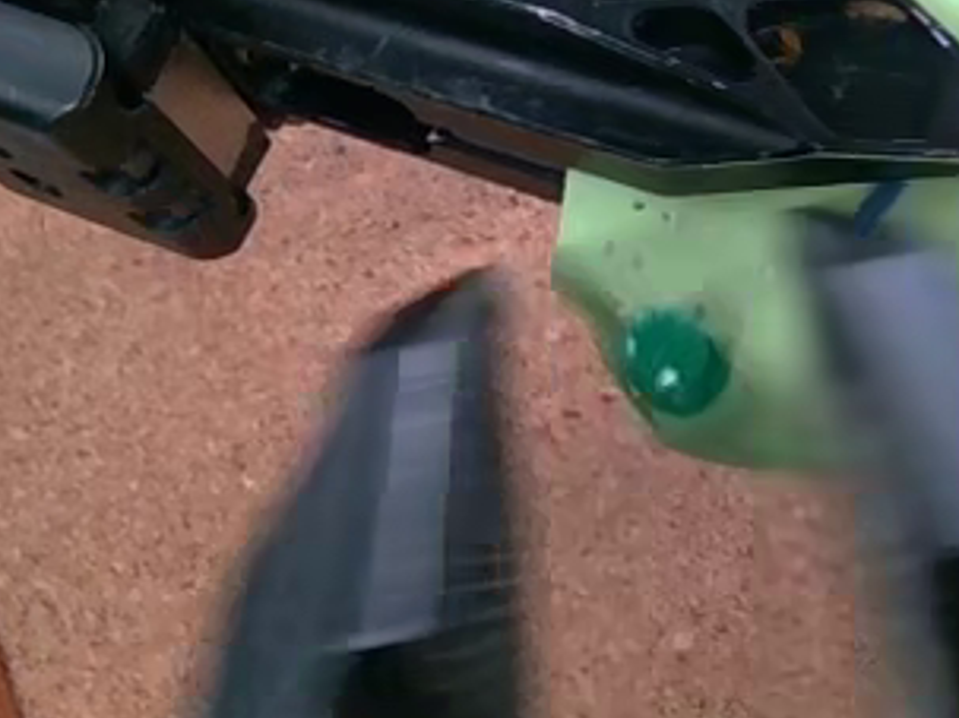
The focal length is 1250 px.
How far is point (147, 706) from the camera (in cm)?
18.9
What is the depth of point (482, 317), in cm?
9.6
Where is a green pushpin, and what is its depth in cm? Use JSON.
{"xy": [672, 365], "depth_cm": 12.0}
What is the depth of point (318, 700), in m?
0.07
